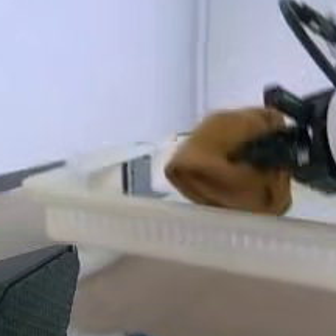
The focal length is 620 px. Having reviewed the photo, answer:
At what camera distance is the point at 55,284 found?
92 mm

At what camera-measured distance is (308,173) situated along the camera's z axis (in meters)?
0.406

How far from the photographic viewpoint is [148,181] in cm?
64.0

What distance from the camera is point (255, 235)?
1.253ft

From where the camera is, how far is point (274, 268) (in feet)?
1.277

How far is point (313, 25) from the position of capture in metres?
0.408

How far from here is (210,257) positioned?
1.354ft

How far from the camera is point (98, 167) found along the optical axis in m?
0.580

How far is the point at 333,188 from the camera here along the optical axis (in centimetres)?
41.1
